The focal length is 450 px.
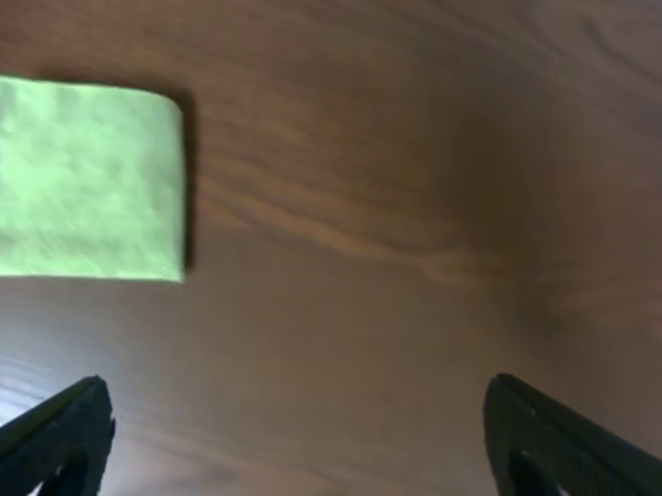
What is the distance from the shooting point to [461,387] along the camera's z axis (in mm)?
380

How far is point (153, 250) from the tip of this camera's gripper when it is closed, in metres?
0.228

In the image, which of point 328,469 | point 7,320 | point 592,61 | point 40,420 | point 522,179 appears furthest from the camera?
point 592,61

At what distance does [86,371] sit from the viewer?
304 mm

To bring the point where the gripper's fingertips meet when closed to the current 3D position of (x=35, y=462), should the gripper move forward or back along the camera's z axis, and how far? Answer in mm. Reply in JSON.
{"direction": "back", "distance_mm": 30}

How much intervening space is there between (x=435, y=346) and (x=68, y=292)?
28.7 cm

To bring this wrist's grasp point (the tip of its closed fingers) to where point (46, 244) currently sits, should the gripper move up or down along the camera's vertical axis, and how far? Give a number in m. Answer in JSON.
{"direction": "up", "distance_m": 0.037}

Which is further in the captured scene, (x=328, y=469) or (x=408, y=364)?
(x=408, y=364)

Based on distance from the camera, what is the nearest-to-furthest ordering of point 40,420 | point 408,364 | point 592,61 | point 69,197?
point 40,420 → point 69,197 → point 408,364 → point 592,61

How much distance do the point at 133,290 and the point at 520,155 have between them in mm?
349

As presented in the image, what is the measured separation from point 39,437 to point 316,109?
1.104 feet

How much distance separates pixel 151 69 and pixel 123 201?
12.1cm

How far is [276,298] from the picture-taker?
1.135 ft

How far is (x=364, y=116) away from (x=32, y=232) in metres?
0.264

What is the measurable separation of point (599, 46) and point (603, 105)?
5.9 centimetres

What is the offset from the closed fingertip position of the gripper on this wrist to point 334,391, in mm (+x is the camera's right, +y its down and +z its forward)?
(11, 78, 257)

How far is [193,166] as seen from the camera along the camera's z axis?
337mm

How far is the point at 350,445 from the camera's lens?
0.351 metres

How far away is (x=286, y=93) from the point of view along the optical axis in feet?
1.189

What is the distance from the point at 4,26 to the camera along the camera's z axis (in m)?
0.308

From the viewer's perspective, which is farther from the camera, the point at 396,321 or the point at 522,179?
the point at 522,179

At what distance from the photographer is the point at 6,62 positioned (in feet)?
1.004

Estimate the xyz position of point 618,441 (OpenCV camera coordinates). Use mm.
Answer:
(42, 28, 69)

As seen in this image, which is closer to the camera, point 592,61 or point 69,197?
point 69,197

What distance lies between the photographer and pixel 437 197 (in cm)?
39.0

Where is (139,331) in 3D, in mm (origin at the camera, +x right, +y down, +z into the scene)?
(-140, 61, 316)

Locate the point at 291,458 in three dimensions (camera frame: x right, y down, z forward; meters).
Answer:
(-0.030, 0.160, 0.338)
